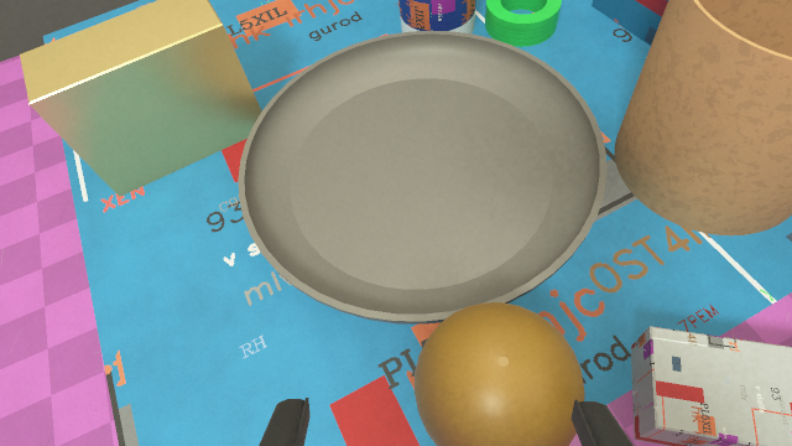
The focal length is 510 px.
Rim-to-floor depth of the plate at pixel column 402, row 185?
approximately 2 cm
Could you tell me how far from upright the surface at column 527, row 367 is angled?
approximately 77°
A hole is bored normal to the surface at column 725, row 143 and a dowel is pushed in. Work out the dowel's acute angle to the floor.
approximately 1°
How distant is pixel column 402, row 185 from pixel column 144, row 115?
approximately 15 cm
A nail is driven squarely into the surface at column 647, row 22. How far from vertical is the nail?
approximately 90°
